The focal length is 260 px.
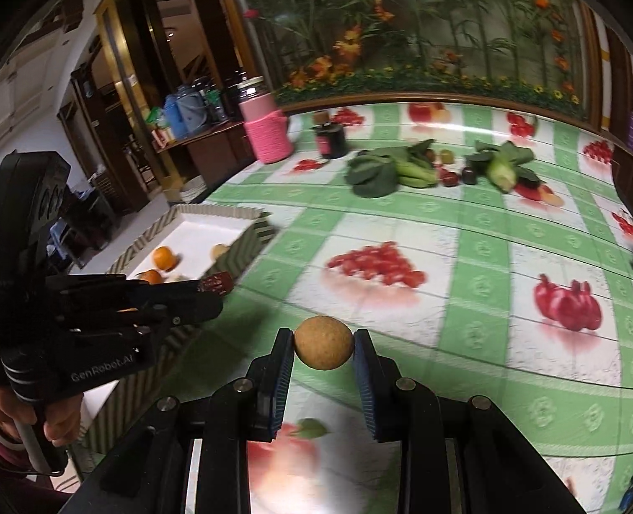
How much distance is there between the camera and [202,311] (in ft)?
0.498

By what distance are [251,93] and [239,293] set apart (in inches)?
15.69

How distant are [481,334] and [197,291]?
211 mm

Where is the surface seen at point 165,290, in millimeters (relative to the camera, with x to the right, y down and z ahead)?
(-103, 21, 154)

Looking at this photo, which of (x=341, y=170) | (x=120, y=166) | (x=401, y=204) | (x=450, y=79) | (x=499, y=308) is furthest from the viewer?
(x=120, y=166)

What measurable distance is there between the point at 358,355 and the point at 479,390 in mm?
109

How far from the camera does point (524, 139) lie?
333 millimetres

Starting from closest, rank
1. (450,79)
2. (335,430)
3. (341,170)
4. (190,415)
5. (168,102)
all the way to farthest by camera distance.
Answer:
(190,415)
(335,430)
(341,170)
(450,79)
(168,102)

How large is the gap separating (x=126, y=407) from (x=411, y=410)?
23.8 centimetres

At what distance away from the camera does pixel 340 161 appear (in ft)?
1.431

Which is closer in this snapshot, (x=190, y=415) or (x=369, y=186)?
(x=190, y=415)

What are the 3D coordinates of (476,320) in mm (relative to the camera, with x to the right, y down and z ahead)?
(125, 48, 169)

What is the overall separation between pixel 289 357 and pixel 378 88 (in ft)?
4.287

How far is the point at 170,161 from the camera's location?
1806mm

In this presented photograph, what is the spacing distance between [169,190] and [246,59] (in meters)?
1.480

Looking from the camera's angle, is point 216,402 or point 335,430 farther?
point 335,430

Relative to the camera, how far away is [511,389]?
12.1cm

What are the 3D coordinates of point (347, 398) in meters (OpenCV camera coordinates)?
(0.021, 0.095, 0.154)

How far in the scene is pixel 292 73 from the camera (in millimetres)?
1166

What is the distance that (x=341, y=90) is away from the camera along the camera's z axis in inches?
43.32

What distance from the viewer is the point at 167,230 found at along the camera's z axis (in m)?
0.390

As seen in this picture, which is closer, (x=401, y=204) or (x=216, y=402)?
(x=216, y=402)

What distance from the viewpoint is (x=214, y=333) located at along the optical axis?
221 millimetres
